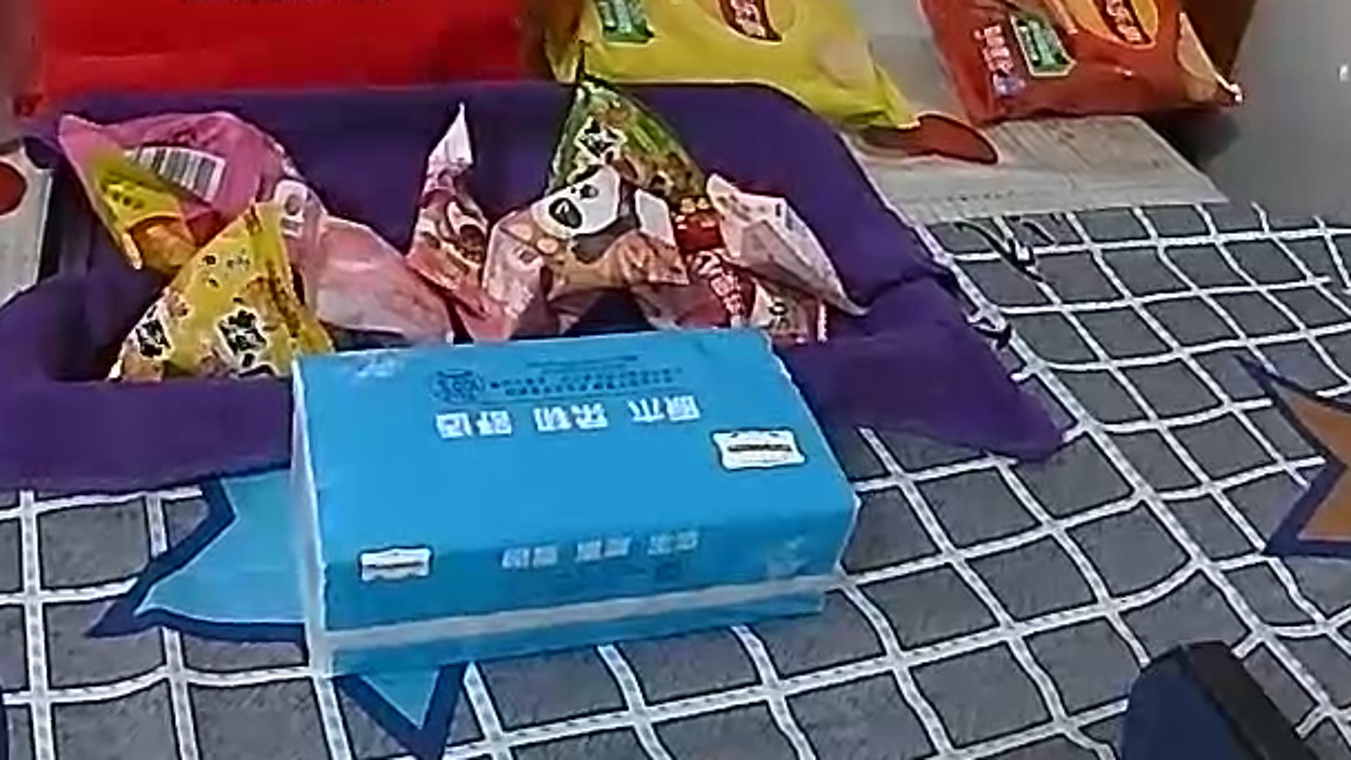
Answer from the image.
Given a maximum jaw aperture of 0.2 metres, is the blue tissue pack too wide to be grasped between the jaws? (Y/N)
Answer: N
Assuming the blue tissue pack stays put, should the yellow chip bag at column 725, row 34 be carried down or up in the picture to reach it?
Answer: down
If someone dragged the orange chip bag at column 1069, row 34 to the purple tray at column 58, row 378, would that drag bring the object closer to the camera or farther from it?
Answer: closer
